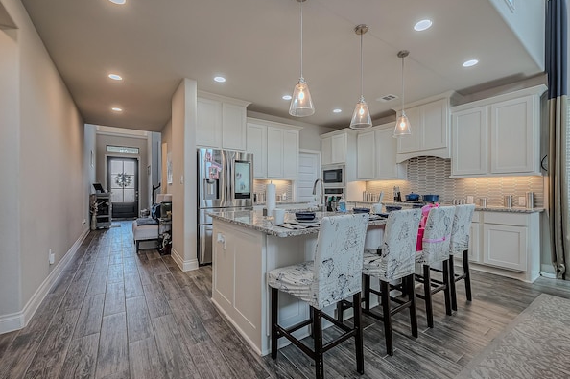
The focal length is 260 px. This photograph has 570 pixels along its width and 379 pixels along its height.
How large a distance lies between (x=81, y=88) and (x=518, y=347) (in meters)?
6.21

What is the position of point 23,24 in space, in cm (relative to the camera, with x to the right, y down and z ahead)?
(-226, -143, 230)

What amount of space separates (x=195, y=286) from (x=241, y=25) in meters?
2.89

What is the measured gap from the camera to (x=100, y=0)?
219cm

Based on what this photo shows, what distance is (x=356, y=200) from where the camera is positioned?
19.8 feet

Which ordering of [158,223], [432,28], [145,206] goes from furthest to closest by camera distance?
[145,206] > [158,223] > [432,28]

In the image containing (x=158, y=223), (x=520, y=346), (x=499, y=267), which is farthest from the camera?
(x=158, y=223)

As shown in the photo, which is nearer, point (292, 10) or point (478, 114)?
point (292, 10)

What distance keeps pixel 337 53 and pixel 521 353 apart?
3.18m

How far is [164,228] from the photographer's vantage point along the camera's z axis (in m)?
4.90

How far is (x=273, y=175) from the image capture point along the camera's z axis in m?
5.37

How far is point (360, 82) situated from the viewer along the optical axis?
3868mm

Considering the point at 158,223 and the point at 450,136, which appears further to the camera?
the point at 158,223

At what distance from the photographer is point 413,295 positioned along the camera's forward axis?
2.11 metres

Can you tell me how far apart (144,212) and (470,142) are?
7630 mm

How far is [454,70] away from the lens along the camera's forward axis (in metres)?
3.45

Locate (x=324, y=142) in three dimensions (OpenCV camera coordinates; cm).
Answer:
(97, -114, 636)

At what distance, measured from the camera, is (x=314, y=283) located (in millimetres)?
1546

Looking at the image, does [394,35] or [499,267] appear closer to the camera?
[394,35]

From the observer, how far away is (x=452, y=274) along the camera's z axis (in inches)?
101

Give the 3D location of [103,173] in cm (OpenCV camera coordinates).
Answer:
(-666, -59, 967)

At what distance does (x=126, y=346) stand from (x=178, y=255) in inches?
84.5

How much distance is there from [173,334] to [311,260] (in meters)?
1.27
